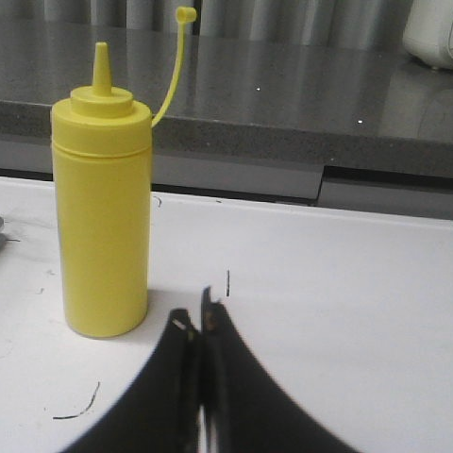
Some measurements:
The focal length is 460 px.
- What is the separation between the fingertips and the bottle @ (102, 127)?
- ~174 mm
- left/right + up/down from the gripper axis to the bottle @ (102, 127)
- left 54 mm, then up 25 mm
